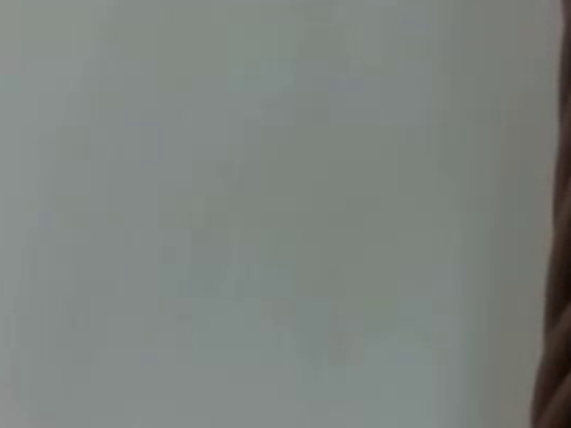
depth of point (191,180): 23.3cm
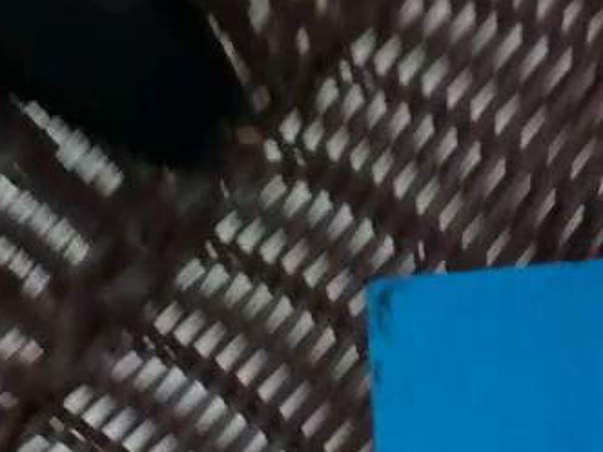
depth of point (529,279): 12.2cm
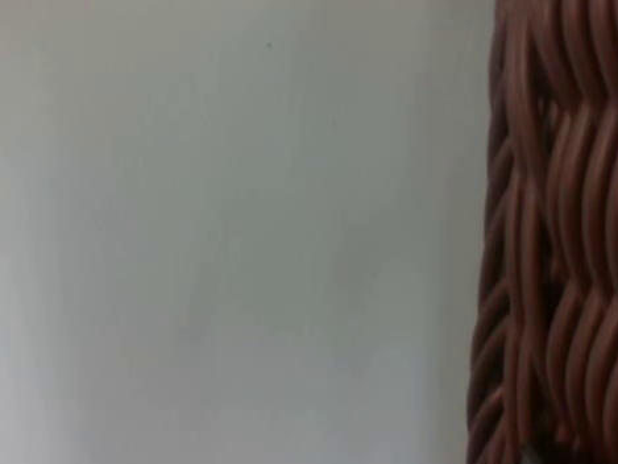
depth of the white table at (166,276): 22.5cm
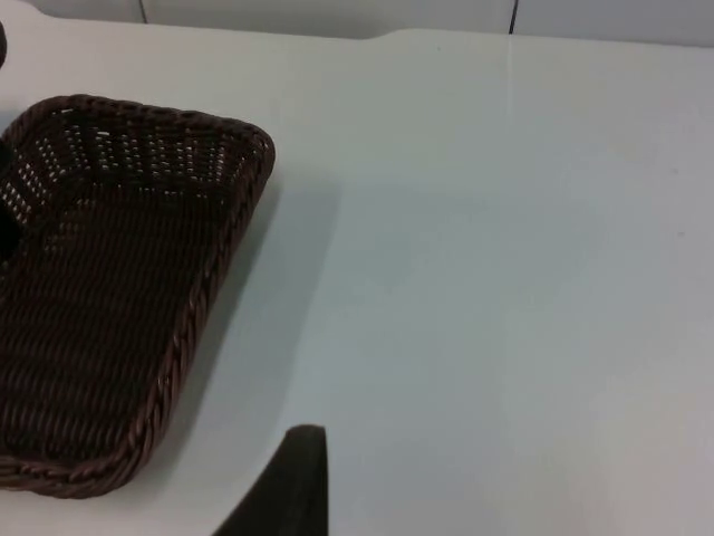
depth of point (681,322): 47.2cm
